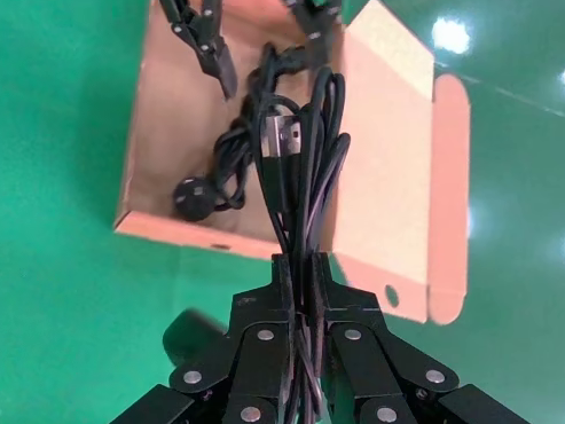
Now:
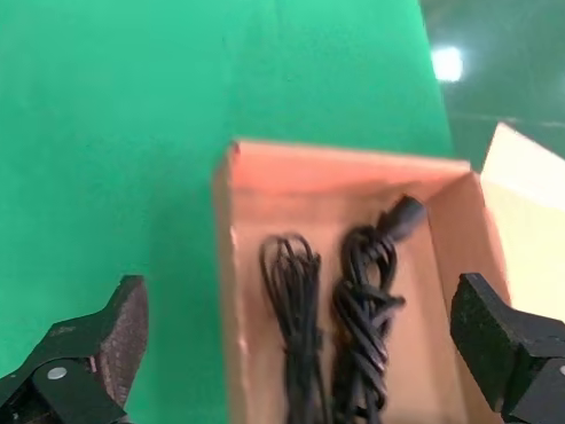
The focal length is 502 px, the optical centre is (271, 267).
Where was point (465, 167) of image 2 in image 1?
[339, 19]
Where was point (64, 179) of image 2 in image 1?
out of view
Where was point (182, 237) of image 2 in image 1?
[133, 15]
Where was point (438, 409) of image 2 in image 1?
hidden
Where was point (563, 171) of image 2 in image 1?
[429, 64]
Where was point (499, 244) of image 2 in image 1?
[347, 76]
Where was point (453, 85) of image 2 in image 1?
out of view
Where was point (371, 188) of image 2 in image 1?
[274, 24]
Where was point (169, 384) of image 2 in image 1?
[103, 100]
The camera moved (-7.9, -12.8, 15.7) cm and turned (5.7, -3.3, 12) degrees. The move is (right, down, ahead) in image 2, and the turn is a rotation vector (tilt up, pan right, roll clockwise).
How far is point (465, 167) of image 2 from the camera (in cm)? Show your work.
In image 1: (339, 19)
Lens distortion: small
Corrected for the turn = (339, 19) rotated by (-5.7, 3.3, -12) degrees = (319, 66)
Parallax in x = 319 − 465 = -146 px
Pixels from centre = 319 − 271 = 48 px
Depth = (focal length × move right − pixels from centre × move ahead) / parallax = (502 × (-7.9) − 48 × 15.7) / (-146) = (-3965.8 − 753.6) / (-146) = -4719.4 / (-146) = 32.3 cm
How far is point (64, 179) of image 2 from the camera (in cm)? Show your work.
In image 1: out of view, so can't triangulate
Estimated depth ≈ 27.9 cm
